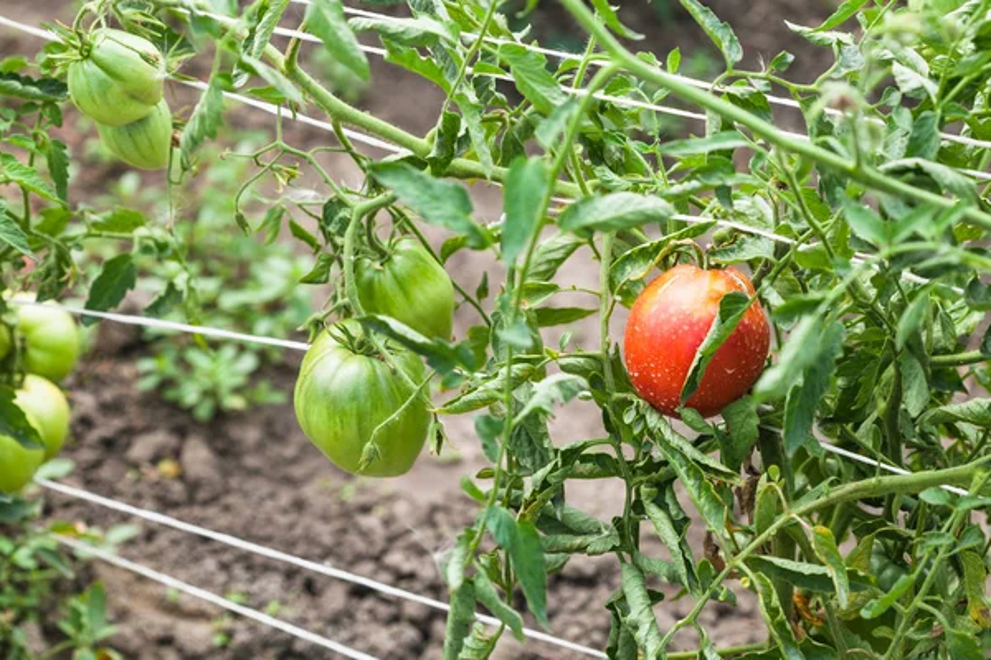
**Question:** How far does the green leaf @ column 811, row 390 lie from the point of view of this shot?
**Answer:** 833mm.

**Question:** How far does the serrated leaf @ column 433, row 200 sit from pixel column 910, row 436?
**Answer:** 361mm.

**Question:** How far into the scene is the serrated leaf @ column 433, row 200, counting from the camera?
**Answer:** 799mm.

